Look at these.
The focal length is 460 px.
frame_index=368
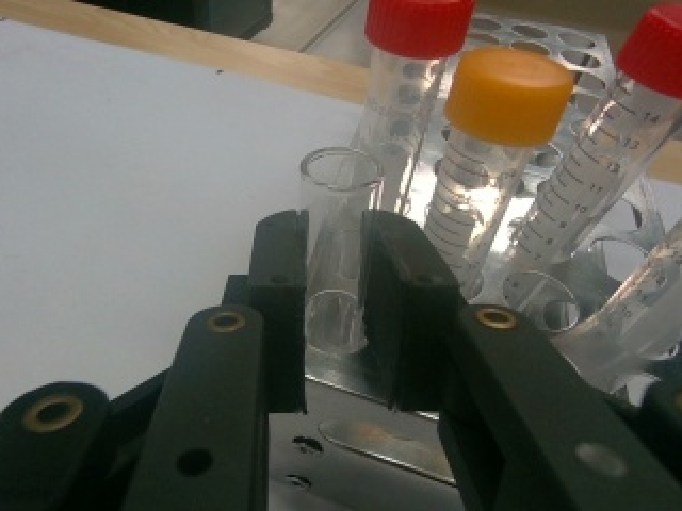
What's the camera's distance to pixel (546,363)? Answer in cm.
6.5cm
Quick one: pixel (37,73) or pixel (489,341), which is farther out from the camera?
pixel (37,73)
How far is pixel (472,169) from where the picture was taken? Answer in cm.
9.4cm
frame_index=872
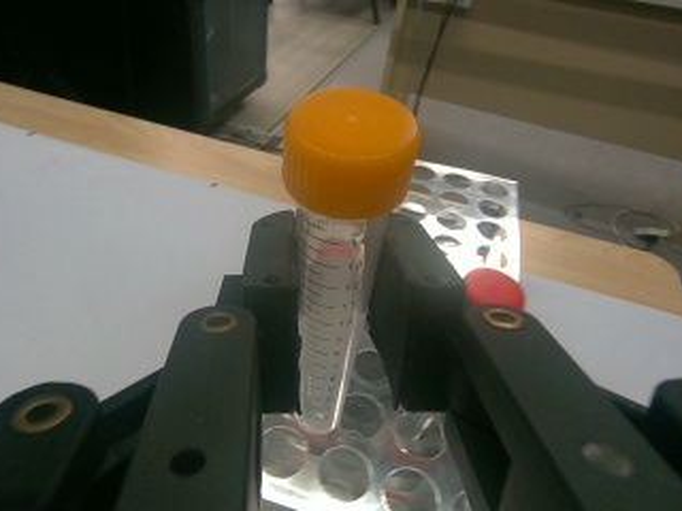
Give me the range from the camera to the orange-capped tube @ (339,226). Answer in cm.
6.8cm
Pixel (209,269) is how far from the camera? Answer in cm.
32.5cm
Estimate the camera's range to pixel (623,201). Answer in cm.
183.3cm
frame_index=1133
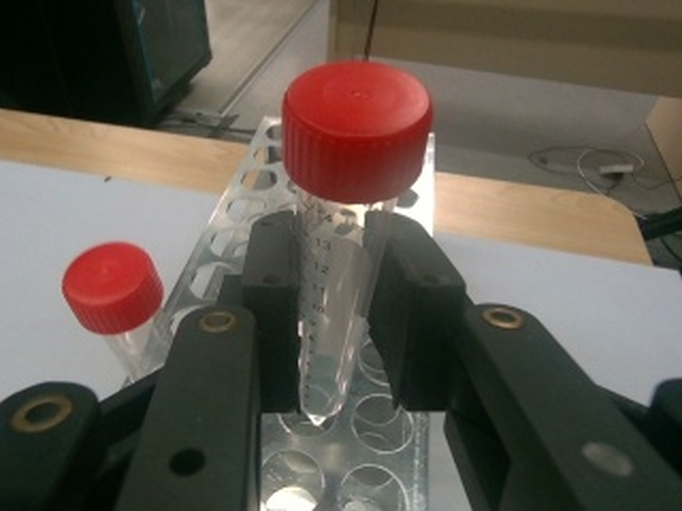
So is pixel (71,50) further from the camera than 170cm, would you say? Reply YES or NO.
NO
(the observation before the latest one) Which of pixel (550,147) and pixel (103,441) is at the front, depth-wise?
pixel (103,441)
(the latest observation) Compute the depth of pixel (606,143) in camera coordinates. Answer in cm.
179.9cm
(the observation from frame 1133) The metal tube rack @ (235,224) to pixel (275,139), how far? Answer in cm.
8.0cm
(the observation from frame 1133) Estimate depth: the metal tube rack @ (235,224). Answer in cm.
20.7cm
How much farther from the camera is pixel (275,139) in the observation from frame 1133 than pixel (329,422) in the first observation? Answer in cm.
17.0cm
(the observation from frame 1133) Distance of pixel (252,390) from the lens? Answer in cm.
5.9cm
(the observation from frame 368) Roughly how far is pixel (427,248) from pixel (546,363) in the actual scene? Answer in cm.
3.2cm
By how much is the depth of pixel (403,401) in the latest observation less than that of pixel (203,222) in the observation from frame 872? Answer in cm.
27.6cm
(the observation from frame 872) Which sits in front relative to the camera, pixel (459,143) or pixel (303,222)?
pixel (303,222)
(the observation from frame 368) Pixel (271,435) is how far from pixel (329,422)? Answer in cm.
2.4cm
